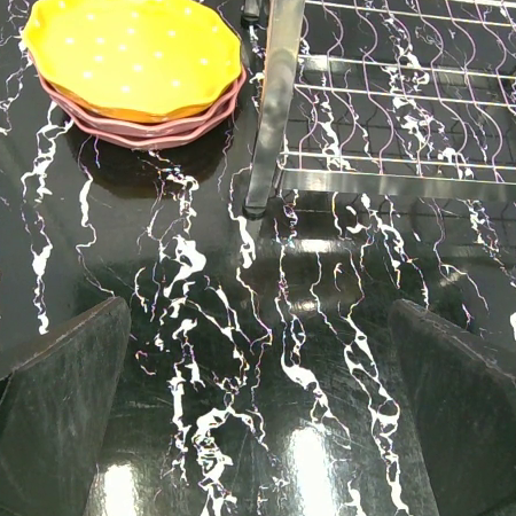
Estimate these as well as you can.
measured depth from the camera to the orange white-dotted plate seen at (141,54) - 428 millimeters
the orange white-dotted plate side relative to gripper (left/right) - Left
